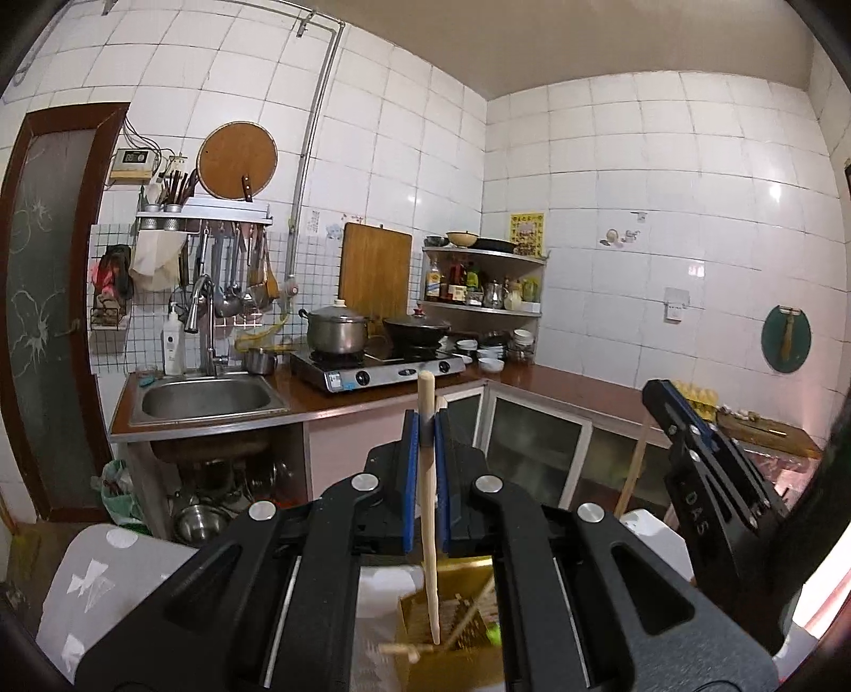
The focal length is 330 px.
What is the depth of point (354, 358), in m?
1.27
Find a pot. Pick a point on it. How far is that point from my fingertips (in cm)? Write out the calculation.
Where the fingertips would meet: pixel (424, 425), depth ≈ 13.1 cm
Pot: pixel (335, 328), depth ≈ 117.7 cm
Ahead = object depth - fingertip depth = 117.7 - 13.1 = 104.6 cm
Right of the fingertips ≈ -33.0 cm
Down from the fingertips ≈ -7.5 cm
Total distance = √(ahead² + right² + down²) = √(104.6² + (-33.0)² + (-7.5)²) = 109.9 cm
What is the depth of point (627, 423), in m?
1.05
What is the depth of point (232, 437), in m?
0.84
